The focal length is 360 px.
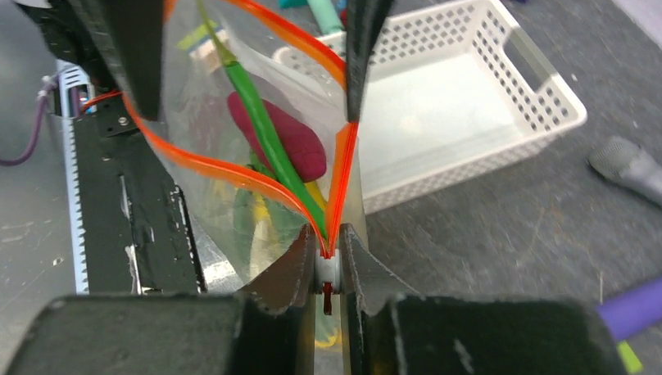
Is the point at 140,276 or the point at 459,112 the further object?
the point at 459,112

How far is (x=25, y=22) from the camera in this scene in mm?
547

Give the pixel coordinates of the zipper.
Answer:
(343, 173)

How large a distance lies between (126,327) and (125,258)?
42.3 centimetres

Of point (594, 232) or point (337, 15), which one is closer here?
point (594, 232)

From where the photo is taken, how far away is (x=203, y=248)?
1.314ft

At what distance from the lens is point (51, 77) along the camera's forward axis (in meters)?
0.497

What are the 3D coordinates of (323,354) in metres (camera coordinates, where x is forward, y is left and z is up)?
(0.352, 0.008, -0.167)

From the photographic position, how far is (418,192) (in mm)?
398

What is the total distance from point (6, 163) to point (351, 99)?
515mm

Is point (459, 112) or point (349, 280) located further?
point (459, 112)

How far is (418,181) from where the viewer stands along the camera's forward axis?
0.348 metres

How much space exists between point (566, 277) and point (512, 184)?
0.117 metres

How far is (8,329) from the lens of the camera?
36.4cm

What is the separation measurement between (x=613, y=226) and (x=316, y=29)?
0.467 meters

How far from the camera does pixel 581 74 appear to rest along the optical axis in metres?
0.494

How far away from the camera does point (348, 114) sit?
5.63 inches

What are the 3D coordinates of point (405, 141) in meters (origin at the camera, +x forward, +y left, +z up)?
(0.451, -0.096, 0.059)
